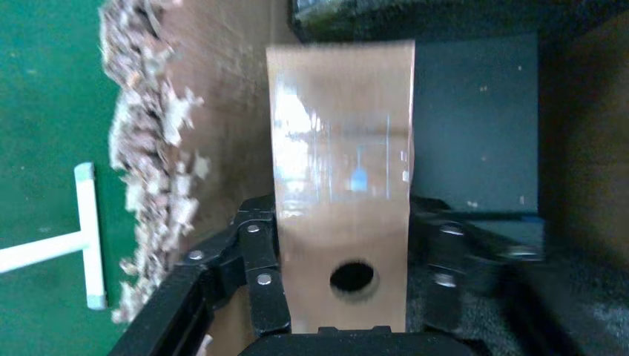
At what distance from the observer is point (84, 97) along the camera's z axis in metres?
0.335

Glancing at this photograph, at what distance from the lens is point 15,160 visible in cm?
36.4

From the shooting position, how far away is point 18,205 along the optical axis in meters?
0.375

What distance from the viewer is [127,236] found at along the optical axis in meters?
0.355

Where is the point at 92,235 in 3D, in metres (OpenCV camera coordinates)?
(-0.252, 0.060, 0.361)

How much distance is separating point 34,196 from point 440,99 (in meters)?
0.454

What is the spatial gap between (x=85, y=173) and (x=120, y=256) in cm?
9.8

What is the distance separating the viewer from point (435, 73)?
28.6 centimetres

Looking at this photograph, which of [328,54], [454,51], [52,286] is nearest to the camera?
[328,54]

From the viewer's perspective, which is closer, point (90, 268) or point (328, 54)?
point (328, 54)

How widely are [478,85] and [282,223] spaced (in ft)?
0.770

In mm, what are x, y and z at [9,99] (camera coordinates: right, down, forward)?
(-336, -91, 352)

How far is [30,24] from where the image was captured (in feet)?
1.091

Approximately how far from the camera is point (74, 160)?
0.351 m

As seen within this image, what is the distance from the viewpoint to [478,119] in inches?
11.24

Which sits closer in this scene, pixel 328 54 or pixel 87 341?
pixel 328 54

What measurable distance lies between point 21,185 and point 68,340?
0.198 meters

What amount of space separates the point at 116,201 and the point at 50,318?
7.57 inches

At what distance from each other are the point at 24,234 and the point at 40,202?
0.164ft

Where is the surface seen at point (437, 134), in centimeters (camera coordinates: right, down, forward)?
(11.1, -4.3, 29.3)

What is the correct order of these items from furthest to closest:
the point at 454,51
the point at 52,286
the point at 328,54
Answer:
the point at 52,286
the point at 454,51
the point at 328,54

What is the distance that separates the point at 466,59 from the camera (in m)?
0.280

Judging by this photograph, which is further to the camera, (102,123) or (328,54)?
(102,123)
